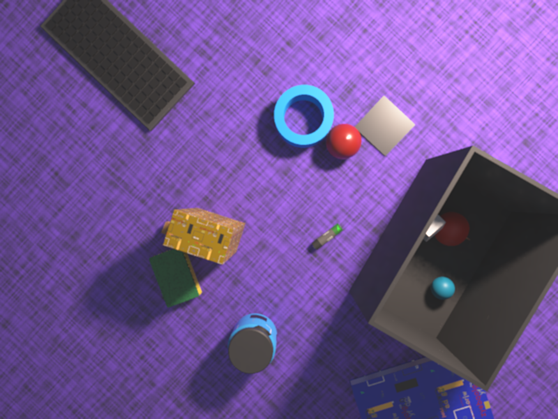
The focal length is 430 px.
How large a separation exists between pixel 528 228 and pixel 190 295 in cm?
62.6

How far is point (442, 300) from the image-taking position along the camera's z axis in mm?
838

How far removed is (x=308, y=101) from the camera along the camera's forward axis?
2.757 feet

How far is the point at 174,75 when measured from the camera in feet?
2.727

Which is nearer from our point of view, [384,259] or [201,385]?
[384,259]

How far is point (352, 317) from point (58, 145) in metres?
0.685

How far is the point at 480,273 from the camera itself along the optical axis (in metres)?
0.813

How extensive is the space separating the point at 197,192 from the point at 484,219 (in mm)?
568

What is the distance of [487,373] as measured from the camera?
0.634 metres

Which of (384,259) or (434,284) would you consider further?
(434,284)

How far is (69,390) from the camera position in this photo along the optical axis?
2.859 ft

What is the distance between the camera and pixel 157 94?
83.6cm

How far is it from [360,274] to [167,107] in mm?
499

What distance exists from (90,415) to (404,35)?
0.989 meters

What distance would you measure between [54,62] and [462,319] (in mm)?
935

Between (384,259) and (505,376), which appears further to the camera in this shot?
(505,376)

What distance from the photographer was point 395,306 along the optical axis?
0.841m

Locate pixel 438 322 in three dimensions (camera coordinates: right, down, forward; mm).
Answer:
(314, 223, 839)

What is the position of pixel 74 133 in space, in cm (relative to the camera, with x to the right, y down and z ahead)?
(-41.3, -15.3, 85.8)

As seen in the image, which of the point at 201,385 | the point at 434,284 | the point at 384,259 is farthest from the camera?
the point at 201,385

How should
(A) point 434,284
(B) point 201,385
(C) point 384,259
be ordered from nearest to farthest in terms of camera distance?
(C) point 384,259, (A) point 434,284, (B) point 201,385

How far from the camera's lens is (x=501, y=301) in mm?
699

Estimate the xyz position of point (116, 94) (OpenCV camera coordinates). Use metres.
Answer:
(-0.320, -0.226, 0.839)
